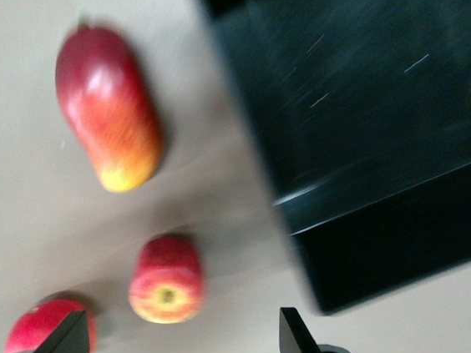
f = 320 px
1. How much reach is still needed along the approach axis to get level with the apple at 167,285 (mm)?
105
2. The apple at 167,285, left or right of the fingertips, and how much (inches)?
0.9 left
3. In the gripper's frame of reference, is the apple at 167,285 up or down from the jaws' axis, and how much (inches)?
0.9 down
